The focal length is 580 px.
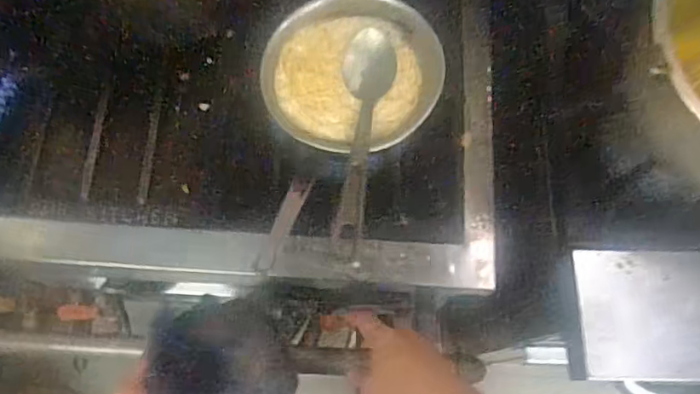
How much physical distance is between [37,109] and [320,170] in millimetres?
392

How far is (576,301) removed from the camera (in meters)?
0.538

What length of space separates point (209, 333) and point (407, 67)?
382 mm

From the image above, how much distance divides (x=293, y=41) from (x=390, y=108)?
15.2cm

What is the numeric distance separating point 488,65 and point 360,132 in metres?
0.202

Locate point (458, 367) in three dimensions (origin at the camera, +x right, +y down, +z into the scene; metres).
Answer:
(0.130, 0.204, 0.696)

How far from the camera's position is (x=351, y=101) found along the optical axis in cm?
70.4

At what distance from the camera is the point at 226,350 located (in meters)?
0.562

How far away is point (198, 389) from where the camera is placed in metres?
0.542

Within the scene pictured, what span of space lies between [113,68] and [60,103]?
0.272 ft

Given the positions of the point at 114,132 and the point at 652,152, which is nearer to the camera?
the point at 652,152

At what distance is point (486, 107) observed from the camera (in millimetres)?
716

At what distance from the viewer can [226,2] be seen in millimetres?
766

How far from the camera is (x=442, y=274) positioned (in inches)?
25.75

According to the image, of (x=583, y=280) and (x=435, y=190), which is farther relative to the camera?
(x=435, y=190)

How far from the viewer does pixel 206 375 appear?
1.801 feet

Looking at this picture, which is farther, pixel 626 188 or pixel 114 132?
pixel 114 132

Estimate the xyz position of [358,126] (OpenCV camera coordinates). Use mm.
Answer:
(10, -81, 669)

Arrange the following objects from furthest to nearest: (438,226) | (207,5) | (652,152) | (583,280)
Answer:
(207,5)
(438,226)
(652,152)
(583,280)

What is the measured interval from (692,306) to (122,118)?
0.661 m

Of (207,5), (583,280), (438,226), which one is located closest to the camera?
(583,280)

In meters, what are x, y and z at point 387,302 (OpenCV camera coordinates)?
(0.047, 0.130, 0.718)

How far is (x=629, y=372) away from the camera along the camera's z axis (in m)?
0.516
